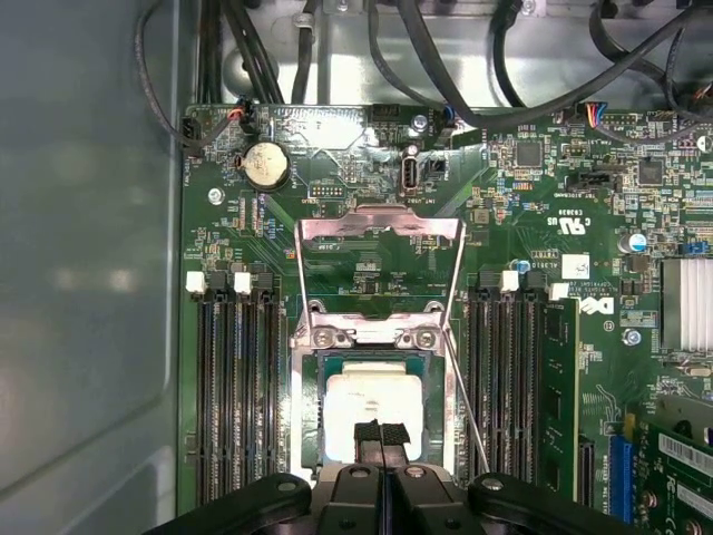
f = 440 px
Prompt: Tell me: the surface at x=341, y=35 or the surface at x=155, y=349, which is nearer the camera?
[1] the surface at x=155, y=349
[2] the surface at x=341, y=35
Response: 1

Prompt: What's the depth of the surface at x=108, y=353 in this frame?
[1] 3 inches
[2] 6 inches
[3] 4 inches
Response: 2

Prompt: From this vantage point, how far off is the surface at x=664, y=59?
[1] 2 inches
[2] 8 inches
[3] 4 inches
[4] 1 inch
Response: 2

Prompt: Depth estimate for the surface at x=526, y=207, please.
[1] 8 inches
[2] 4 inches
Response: 1

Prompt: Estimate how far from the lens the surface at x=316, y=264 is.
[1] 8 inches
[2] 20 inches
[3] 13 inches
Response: 1

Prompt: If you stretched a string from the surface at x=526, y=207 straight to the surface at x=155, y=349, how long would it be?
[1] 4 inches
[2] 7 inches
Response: 2

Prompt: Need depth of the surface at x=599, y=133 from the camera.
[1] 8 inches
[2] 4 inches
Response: 1

